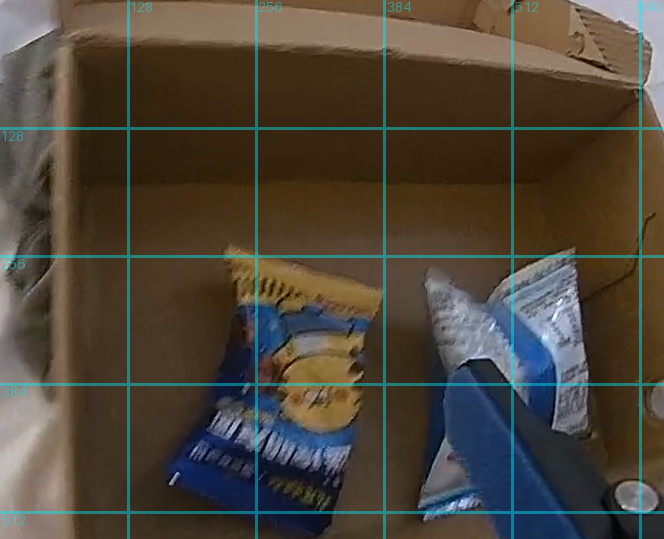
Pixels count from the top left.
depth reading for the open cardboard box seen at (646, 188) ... 29.6 centimeters
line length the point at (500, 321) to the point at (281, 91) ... 13.7 centimeters
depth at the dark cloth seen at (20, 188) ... 28.7 centimeters
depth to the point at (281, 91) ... 24.4 centimeters
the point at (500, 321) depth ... 27.7 centimeters
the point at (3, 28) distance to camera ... 36.3 centimeters
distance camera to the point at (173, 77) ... 22.0 centimeters
